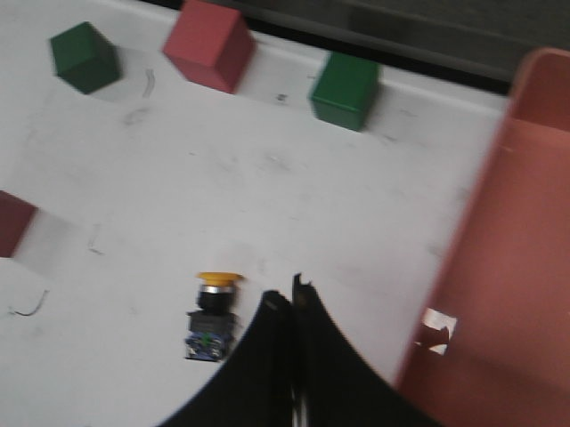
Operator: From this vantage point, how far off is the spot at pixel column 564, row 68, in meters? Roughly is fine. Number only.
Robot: 0.30
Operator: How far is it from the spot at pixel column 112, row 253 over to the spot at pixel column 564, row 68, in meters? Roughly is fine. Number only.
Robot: 0.42
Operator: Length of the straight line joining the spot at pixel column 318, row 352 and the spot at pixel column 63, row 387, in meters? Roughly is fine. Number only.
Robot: 0.44
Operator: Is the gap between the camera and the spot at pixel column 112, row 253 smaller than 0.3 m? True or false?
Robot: False
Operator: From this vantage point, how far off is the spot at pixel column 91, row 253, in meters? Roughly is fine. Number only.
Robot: 0.46
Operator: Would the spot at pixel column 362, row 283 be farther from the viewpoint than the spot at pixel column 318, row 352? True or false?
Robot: True
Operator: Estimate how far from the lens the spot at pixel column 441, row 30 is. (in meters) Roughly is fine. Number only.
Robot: 0.33
